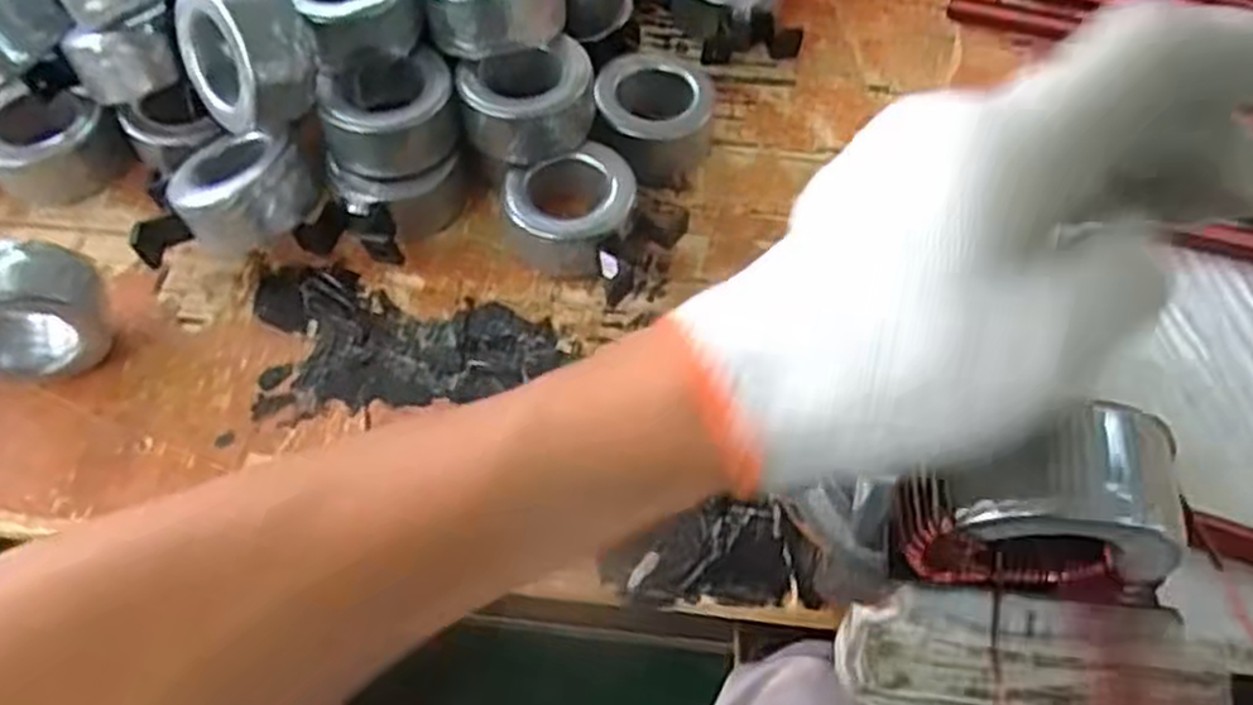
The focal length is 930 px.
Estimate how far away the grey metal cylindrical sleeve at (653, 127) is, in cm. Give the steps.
Opposite edges: (653, 51), (653, 187)
Real span ≈ 7.6 cm
Span in pixels = 187 - 51 = 136 px
Distance from the camera = focal length · real span / span in pixels = 930 · 7.6 / 136 = 52.0 cm
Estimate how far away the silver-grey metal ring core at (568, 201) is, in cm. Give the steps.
Opposite edges: (589, 140), (589, 276)
Real span ≈ 7.2 cm
Span in pixels = 276 - 140 = 136 px
Distance from the camera = focal length · real span / span in pixels = 930 · 7.2 / 136 = 49.2 cm
